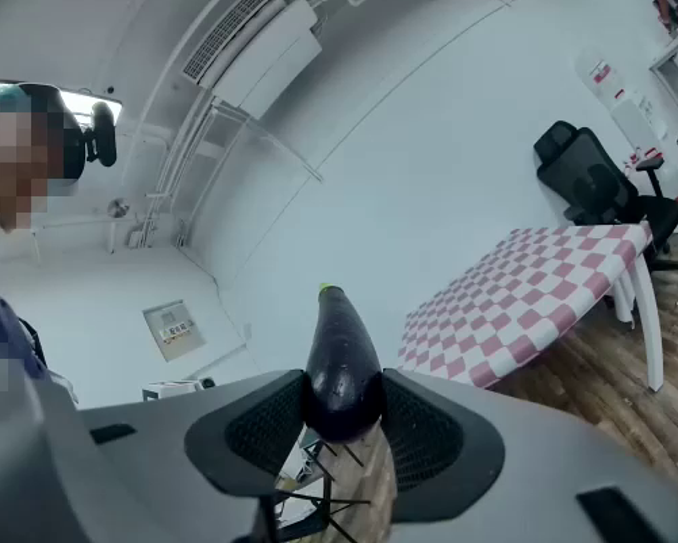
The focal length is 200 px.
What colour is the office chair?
Black
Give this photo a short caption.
Gripper holding an eggplant in a white room
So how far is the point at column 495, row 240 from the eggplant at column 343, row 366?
about 1334mm
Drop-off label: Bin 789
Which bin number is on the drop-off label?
The drop-off label says bin 789.
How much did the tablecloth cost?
I can't tell the tablecloth's price from the photo.
